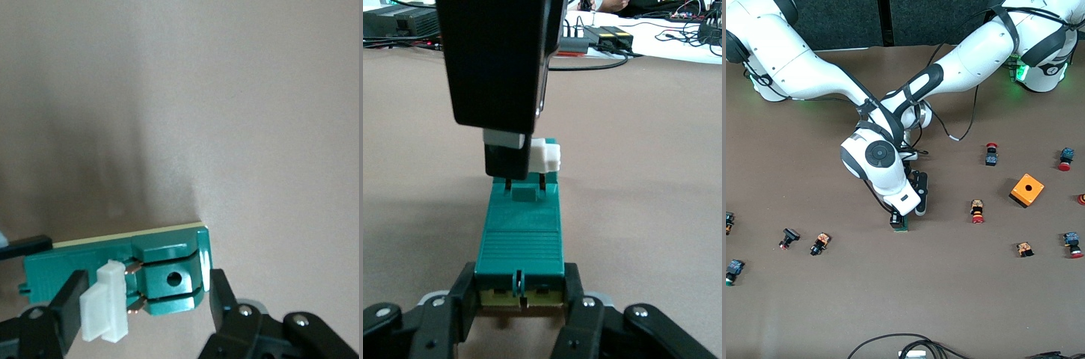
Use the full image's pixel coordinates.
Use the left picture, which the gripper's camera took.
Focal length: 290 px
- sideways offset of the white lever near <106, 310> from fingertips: Left: 1.8 centimeters.
